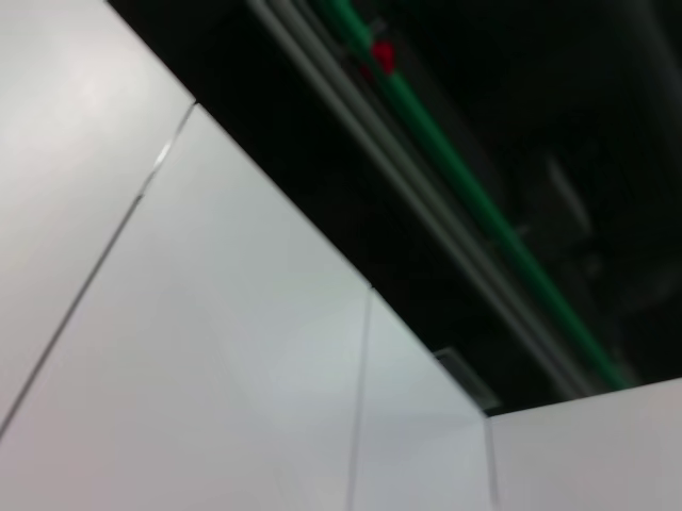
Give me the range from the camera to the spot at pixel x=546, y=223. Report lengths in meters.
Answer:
Approximately 3.18 m.
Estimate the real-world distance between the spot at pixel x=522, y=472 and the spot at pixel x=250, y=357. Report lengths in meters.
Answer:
About 0.71 m, straight-line.
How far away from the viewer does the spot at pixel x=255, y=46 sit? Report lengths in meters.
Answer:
Maybe 2.49 m.
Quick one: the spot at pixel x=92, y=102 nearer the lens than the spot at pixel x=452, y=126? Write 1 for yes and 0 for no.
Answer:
1
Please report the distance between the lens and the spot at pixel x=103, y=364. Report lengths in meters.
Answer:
Estimated at 0.59 m.
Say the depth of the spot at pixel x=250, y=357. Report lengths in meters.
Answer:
Around 0.77 m.
